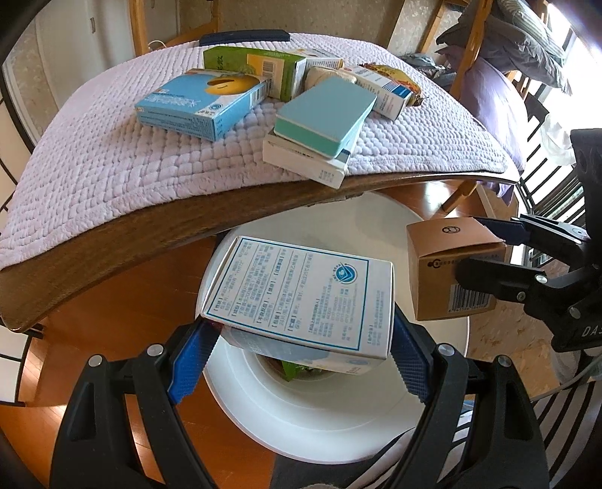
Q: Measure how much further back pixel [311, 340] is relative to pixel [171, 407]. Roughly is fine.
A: Approximately 3 cm
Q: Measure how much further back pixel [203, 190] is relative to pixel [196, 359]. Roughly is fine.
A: Approximately 10 cm
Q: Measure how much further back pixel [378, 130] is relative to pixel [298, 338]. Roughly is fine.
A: Approximately 13 cm
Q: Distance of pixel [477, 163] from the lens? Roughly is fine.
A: Approximately 25 cm
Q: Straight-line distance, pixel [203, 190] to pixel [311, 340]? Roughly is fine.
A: Approximately 15 cm
